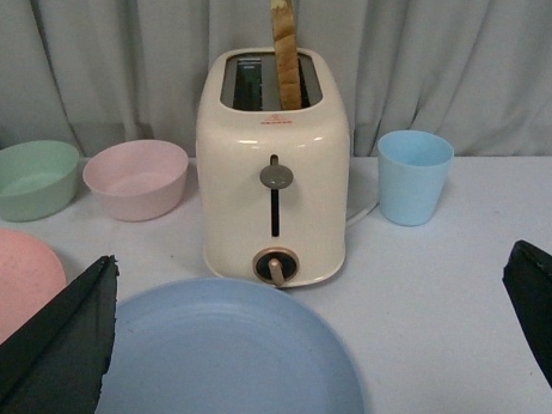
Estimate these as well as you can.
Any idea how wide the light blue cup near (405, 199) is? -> 2.6 inches
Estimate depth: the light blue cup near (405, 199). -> 19.1 inches
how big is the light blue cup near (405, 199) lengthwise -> 4.0 inches
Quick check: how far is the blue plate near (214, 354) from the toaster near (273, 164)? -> 6.2 inches
